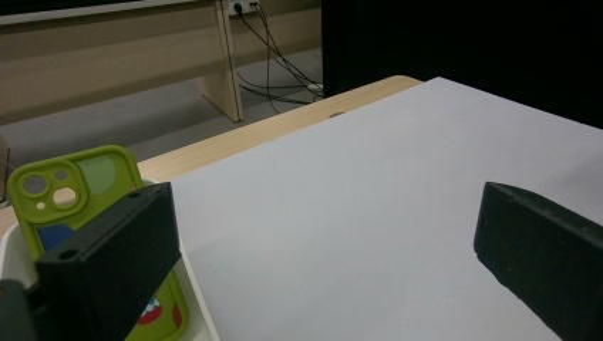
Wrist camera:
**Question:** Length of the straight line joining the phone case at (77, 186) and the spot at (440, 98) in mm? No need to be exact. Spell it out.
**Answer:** five hundred eighty-six millimetres

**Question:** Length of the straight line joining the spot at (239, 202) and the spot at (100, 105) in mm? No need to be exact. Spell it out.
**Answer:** two thousand two hundred three millimetres

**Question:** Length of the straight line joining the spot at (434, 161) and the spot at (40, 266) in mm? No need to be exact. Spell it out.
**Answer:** four hundred forty millimetres

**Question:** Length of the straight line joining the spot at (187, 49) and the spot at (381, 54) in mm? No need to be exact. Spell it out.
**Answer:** nine hundred forty-nine millimetres

